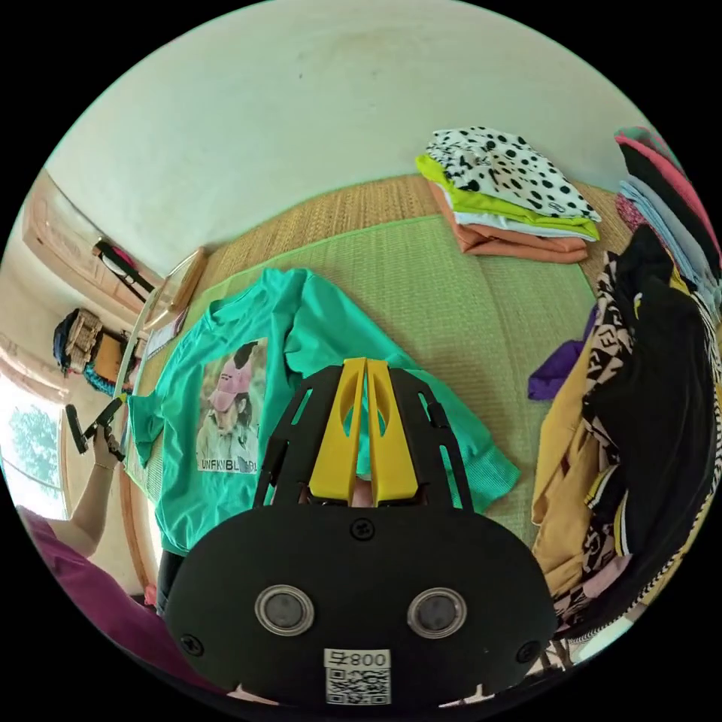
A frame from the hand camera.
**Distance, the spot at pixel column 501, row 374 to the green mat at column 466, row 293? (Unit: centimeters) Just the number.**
13.4

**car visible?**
No

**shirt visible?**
Yes

